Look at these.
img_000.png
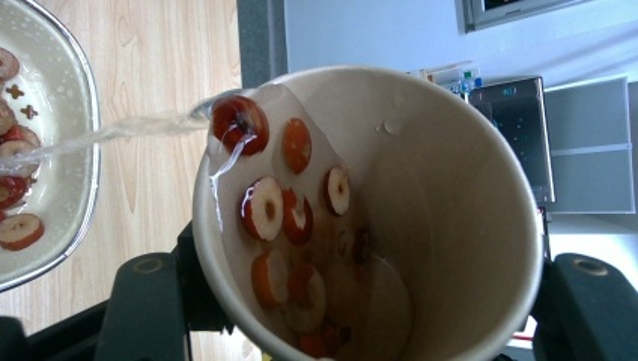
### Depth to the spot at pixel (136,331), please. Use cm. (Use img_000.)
5.2 cm

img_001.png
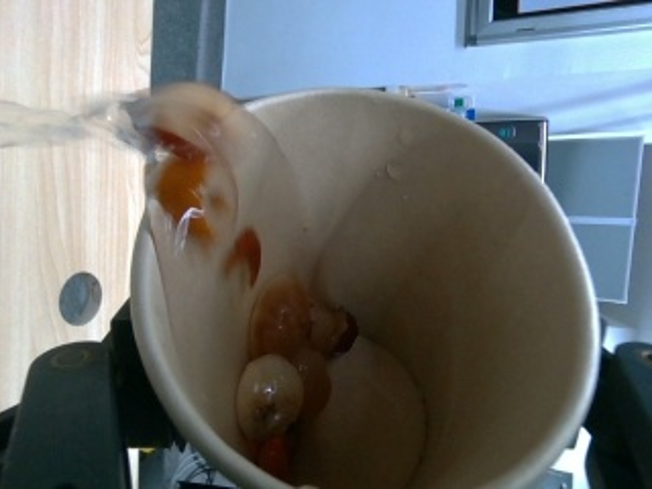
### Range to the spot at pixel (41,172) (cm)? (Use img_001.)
34.8 cm

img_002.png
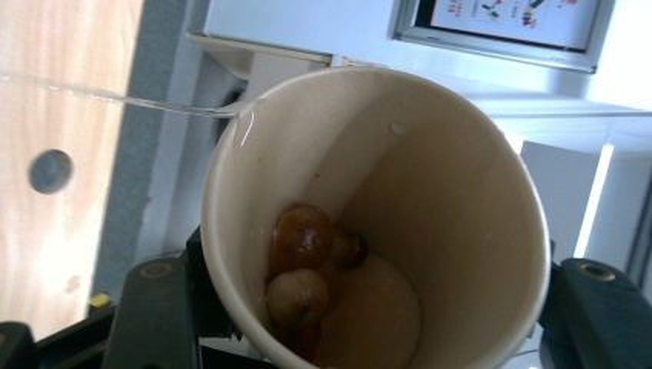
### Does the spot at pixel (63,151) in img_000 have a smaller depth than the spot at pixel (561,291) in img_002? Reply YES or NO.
NO

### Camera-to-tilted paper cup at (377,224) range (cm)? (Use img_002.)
15.9 cm

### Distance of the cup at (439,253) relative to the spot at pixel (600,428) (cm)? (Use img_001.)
5.6 cm

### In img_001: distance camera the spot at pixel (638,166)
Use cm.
179.0 cm

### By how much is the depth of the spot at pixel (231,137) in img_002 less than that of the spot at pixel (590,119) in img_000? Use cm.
155.2 cm

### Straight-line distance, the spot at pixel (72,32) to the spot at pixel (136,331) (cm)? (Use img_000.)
34.8 cm

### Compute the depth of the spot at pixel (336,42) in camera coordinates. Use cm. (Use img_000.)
154.4 cm

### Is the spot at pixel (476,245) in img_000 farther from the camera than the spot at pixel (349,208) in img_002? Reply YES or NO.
NO

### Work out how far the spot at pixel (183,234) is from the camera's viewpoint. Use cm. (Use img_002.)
183.3 cm

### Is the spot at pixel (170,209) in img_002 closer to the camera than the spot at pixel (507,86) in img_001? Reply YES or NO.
NO

